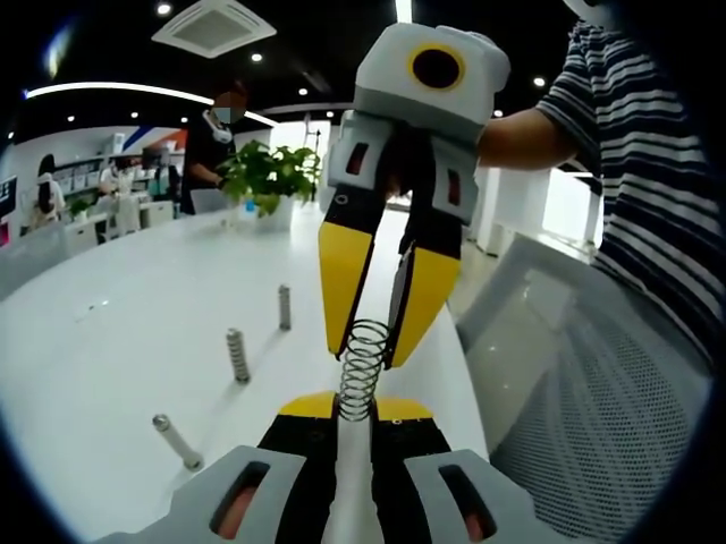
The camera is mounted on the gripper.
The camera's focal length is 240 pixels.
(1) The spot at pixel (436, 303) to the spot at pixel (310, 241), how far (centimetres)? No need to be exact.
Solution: ~63 centimeters
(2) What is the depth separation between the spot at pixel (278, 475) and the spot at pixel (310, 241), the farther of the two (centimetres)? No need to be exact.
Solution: ~64 centimeters
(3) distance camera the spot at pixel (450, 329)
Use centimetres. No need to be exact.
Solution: ~32 centimeters
